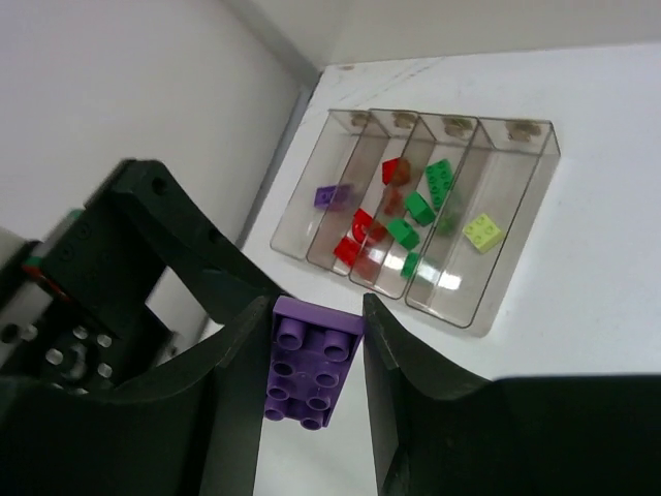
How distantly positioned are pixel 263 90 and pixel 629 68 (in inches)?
23.47

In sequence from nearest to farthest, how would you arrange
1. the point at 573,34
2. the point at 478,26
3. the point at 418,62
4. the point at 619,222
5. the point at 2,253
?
the point at 2,253 → the point at 619,222 → the point at 573,34 → the point at 478,26 → the point at 418,62

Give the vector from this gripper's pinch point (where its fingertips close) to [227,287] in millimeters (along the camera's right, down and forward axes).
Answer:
(-43, -2, 40)

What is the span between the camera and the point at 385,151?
0.600m

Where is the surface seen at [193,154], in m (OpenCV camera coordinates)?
(-0.243, -0.169, 0.713)

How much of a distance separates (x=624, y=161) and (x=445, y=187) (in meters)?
0.184

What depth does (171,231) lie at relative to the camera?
0.166 meters

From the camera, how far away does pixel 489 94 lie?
0.532 m

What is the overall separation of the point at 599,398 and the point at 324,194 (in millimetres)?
590

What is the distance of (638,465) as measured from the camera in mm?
29

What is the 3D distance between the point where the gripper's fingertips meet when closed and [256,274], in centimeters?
5.0

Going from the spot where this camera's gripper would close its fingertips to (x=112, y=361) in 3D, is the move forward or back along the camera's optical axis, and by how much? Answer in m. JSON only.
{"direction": "forward", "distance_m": 0.031}

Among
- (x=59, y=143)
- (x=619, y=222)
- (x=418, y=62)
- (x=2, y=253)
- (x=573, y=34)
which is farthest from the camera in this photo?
(x=418, y=62)

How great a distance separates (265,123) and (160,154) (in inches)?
9.29

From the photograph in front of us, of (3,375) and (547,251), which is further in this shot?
(547,251)

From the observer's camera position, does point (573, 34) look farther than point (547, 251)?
Yes

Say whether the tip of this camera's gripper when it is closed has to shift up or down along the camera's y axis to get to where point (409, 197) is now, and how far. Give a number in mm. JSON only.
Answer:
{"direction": "up", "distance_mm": 86}

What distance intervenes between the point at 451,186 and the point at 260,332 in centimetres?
37.9

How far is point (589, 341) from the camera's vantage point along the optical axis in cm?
38.0

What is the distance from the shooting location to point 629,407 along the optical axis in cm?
3.2

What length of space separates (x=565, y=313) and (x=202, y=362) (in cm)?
40.7

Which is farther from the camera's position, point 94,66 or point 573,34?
point 94,66

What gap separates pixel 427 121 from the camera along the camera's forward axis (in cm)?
51.4

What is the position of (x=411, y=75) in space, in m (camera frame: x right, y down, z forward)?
(0.121, -0.268, 0.623)

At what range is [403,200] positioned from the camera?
526 millimetres

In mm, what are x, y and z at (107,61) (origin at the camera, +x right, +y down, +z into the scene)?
(-322, -272, 579)

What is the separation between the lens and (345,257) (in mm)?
553
